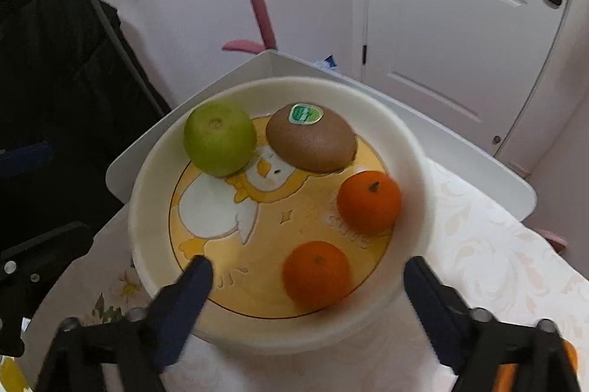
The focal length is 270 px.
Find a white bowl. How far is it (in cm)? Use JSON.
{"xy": [141, 205], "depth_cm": 15.8}
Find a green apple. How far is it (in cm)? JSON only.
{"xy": [220, 137], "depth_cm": 16.1}
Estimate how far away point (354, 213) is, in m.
0.150
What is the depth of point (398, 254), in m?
0.140
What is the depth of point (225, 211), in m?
0.179
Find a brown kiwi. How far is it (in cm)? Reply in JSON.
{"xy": [312, 140], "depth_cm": 16.6}
